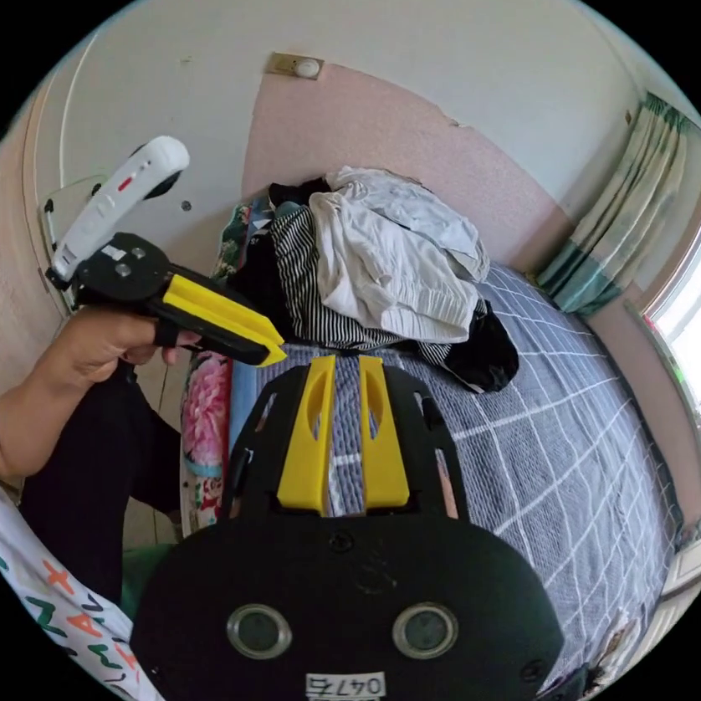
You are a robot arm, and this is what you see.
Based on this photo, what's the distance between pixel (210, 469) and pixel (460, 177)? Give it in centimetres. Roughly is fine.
142 centimetres
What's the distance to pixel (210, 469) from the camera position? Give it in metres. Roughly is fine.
0.27 metres
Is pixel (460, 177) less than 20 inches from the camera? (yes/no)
no
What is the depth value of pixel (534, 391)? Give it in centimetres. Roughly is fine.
59 centimetres
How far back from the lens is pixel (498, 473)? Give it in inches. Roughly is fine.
15 inches
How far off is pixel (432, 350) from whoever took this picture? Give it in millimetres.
486 millimetres
